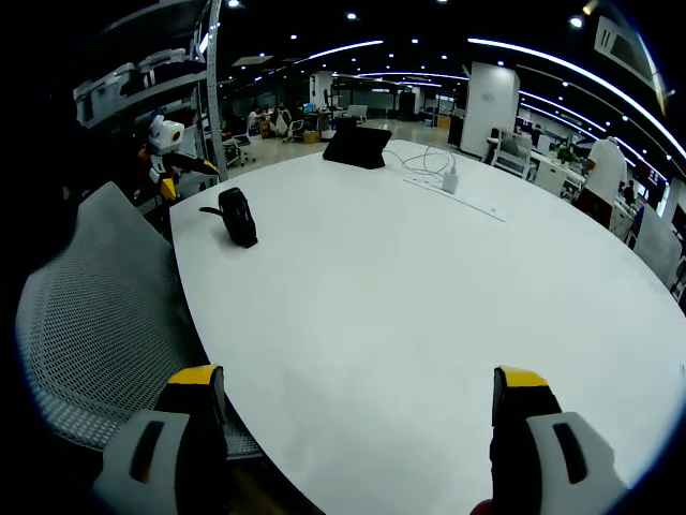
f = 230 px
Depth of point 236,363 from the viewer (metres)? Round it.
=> ~0.20 m.
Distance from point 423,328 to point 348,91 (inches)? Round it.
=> ~262 in.
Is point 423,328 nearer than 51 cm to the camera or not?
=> Yes.
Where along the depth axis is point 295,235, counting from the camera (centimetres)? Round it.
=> ~38 cm.
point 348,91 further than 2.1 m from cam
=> Yes.
